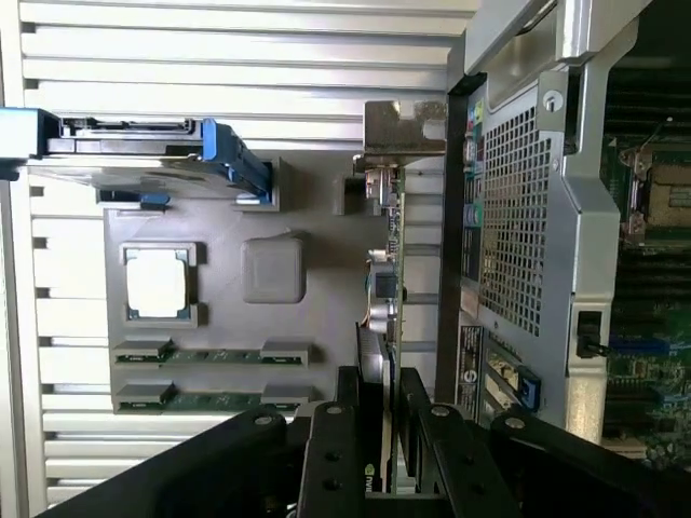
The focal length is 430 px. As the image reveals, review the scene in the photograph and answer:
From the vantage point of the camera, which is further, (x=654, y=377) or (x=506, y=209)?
(x=654, y=377)

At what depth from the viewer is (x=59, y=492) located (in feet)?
1.16

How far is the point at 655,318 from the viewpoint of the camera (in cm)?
32.5

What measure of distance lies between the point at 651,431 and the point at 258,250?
34.9cm

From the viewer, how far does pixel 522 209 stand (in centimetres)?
22.0

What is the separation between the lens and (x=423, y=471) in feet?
0.33

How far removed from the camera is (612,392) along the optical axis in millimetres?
332

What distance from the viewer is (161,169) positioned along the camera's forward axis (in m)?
0.19

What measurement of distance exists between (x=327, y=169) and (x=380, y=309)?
0.635 feet

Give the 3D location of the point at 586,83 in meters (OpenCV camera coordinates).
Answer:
(0.101, -0.075, 0.176)

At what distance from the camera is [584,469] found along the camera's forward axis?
3.35 inches

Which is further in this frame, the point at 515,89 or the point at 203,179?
the point at 515,89

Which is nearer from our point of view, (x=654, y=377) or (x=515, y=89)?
(x=515, y=89)

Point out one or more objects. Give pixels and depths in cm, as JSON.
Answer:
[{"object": "grey tray", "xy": [325, 313], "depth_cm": 33.6}, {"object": "square silver chip", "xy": [157, 284], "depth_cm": 31.5}]

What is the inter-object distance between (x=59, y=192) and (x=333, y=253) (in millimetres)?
218

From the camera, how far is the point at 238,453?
0.297 feet

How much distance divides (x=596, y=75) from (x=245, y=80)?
243mm

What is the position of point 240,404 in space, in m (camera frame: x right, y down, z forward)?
(-0.081, 0.109, 0.330)
